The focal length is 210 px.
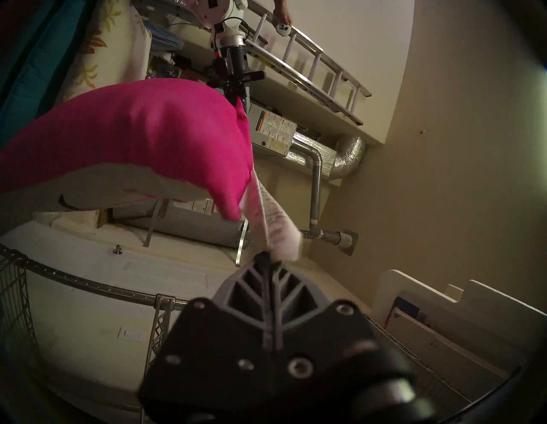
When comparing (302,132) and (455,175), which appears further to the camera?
(302,132)

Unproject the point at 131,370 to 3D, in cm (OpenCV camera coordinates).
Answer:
(-53.3, 62.1, 63.7)

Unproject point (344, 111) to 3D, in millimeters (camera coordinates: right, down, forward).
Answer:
(743, -972, 2029)

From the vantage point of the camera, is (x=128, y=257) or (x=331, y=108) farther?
(x=331, y=108)

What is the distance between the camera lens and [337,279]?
97.19 inches

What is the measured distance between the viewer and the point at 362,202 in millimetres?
2460

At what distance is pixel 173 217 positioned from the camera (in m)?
1.914

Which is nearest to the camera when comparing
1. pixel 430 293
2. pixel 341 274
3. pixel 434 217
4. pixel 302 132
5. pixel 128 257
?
pixel 430 293

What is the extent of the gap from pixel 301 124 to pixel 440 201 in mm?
1818

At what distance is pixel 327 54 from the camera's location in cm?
176.1

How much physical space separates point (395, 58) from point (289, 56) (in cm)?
155.4

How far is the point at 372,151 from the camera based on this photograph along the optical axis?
8.279 ft

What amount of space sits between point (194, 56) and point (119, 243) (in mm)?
1785

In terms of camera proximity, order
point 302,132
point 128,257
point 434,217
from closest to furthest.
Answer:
point 128,257, point 434,217, point 302,132

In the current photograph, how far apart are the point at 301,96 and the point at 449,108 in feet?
4.800

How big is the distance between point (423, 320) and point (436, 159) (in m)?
1.798

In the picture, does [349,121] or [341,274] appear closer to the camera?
[349,121]

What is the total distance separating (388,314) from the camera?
0.646 m

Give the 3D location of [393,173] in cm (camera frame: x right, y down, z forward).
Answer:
(132.6, -36.0, 216.0)

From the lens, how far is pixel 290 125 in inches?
78.36

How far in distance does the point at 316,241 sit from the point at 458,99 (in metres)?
2.386

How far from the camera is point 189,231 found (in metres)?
2.046

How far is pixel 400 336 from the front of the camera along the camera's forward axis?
53.6 centimetres
